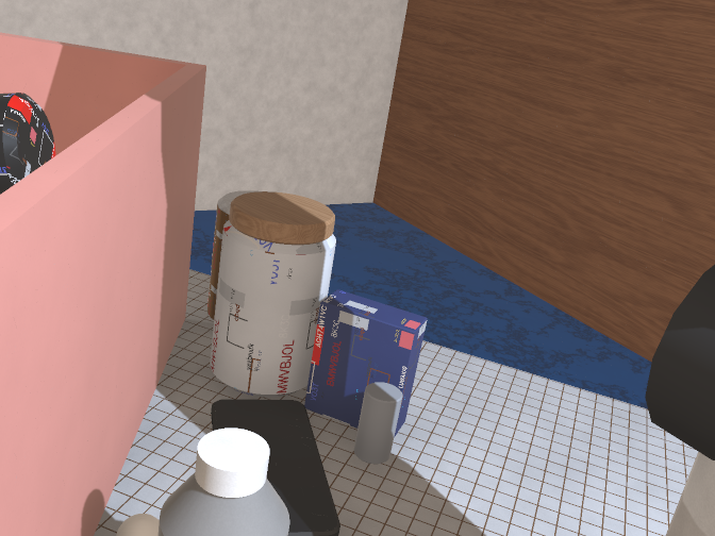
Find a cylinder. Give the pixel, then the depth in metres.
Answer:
[378, 422], 0.504 metres

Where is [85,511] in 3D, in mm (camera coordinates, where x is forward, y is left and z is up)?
(390, 139, -125)

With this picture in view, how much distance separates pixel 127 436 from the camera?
0.475m

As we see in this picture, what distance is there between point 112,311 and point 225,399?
0.178 meters

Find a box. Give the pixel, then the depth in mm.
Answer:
[361, 355], 534 mm

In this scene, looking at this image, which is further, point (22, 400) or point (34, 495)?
point (34, 495)

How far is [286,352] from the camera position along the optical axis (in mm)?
556

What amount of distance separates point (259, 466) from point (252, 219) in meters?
0.244

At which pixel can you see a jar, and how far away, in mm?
(270, 291), 533 mm

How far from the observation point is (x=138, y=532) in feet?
1.290

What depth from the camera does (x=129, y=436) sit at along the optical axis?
0.482 meters

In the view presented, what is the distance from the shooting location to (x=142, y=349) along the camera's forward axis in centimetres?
48.4

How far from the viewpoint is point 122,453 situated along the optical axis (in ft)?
1.537

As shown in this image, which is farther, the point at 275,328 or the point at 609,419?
the point at 609,419

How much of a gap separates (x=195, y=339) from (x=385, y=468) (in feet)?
0.694

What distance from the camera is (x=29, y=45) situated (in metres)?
0.567

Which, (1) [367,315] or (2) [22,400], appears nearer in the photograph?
(2) [22,400]

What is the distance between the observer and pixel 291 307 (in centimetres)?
54.2

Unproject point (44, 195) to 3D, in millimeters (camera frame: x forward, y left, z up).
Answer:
(264, 109, 25)

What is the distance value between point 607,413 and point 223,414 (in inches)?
12.58
